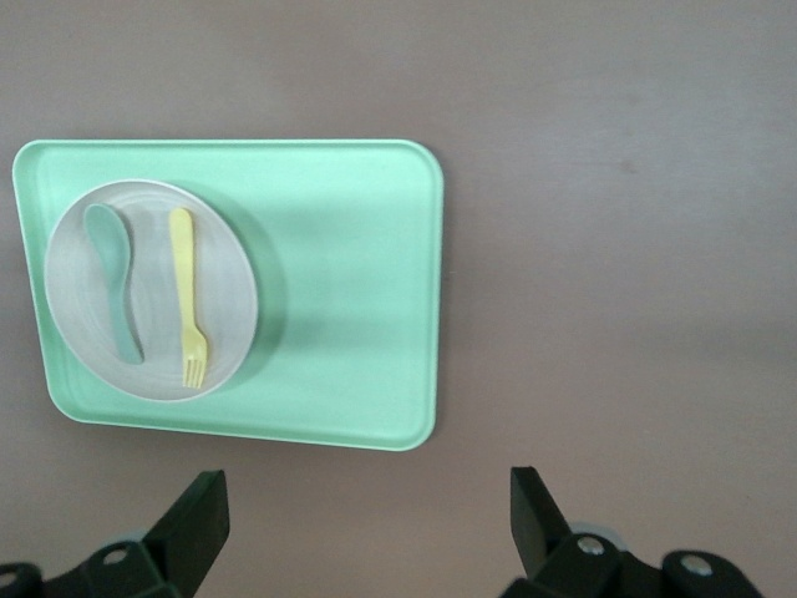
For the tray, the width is 270 mm.
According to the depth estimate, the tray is 416 mm from the camera.
